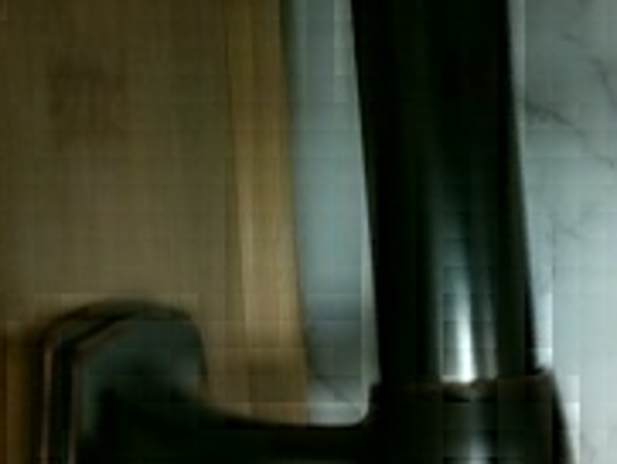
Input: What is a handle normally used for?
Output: A handle is normally used for gripping an object in order to hold, move or open it.
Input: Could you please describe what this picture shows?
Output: The picture is a dim, blurry close-up of a glossy black bar-like object with a dark piece projecting to its left, set against a brown wood-like surface and a pale, veined surface.
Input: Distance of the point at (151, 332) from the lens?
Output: Approx. 0.150 metres
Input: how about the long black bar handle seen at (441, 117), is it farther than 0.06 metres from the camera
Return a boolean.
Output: True
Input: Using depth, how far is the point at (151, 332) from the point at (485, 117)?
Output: Approx. 0.056 metres
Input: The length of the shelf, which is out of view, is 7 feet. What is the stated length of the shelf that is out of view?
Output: The stated length of the shelf is 7 feet.
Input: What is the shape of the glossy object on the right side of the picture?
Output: Long and roughly cylindrical.
